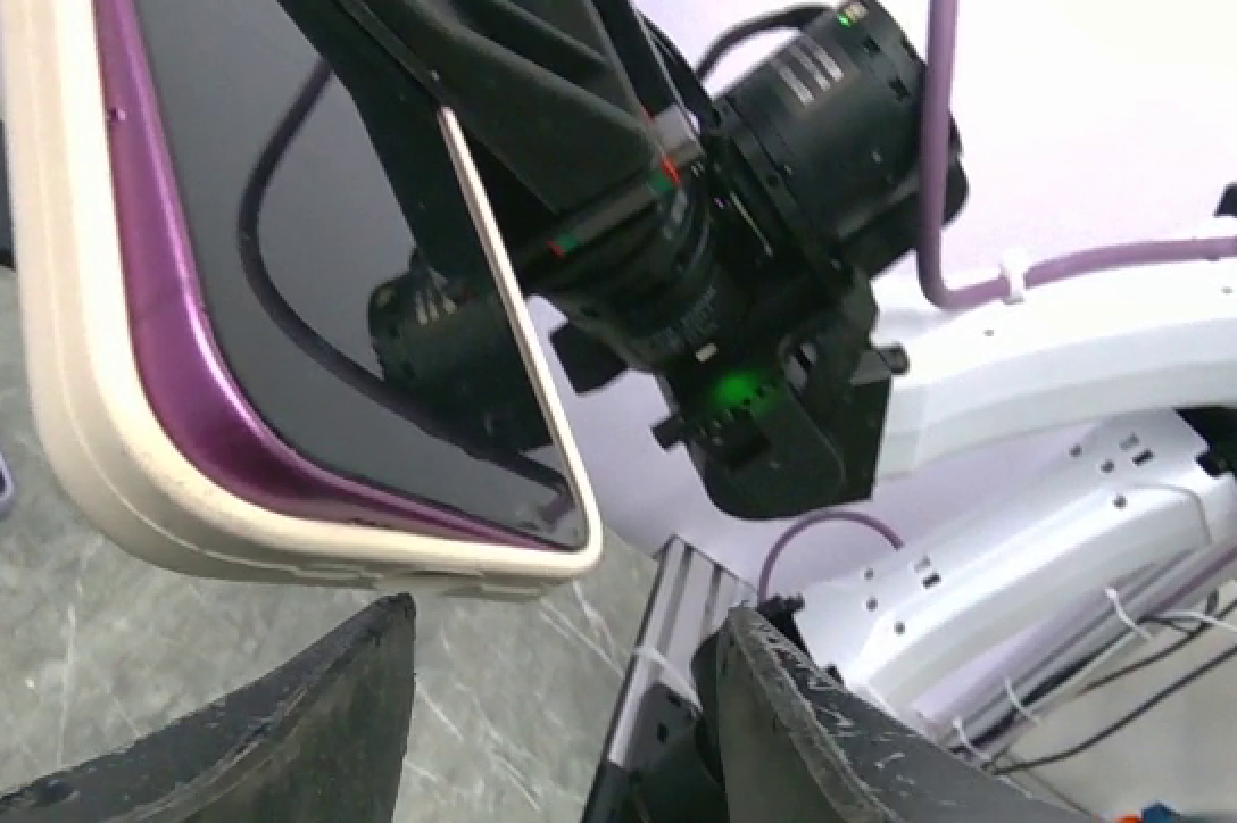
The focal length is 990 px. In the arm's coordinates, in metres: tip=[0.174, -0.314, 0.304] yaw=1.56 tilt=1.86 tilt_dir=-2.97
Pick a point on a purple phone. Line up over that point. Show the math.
Purple phone: at (314, 449)
Going straight down, the gripper lands: below the picture
Error right in the picture ≈ -0.044 m
Error up in the picture ≈ -0.043 m, ignoring height (the point only appears above the landing spot because of the viewpoint)
Picture right, in the arm's axes = (cos(yaw), sin(yaw)) = (cos(1.56), sin(1.56)) = (0.011, 1.000)
Picture up, in the arm's axes = (-sin(yaw), cos(yaw)) = (-1.000, 0.011)
Move = error right * picture right + error up * picture up = -0.044 * (0.011, 1.000) + (-0.043) * (-1.000, 0.011) = (0.043, -0.044) m
Goal = tip + move = (0.174, -0.314) + (0.043, -0.044) = (0.217, -0.358) m
Distance to move = sqrt(0.043^2 + (-0.044)^2) = 0.062 m
Lined up before the move (within 0.02 m)? 0.062 >= 0.02, so no
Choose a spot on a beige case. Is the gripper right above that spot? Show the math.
Beige case: at (162, 510)
Going straight down, the gripper lands: below the picture
Error right in the picture ≈ -0.052 m
Error up in the picture ≈ -0.052 m, ignoring height (the point only appears above the landing spot because of the viewpoint)
Picture right, in the arm's axes = (cos(yaw), sin(yaw)) = (cos(1.56), sin(1.56)) = (0.011, 1.000)
Picture up, in the arm's axes = (-sin(yaw), cos(yaw)) = (-1.000, 0.011)
Move = error right * picture right + error up * picture up = -0.052 * (0.011, 1.000) + (-0.052) * (-1.000, 0.011) = (0.051, -0.053) m
Goal = tip + move = (0.174, -0.314) + (0.051, -0.053) = (0.225, -0.367) m
Distance to move = sqrt(0.051^2 + (-0.053)^2) = 0.074 m
Lined up (within 0.02 m)? 0.074 >= 0.02, so no
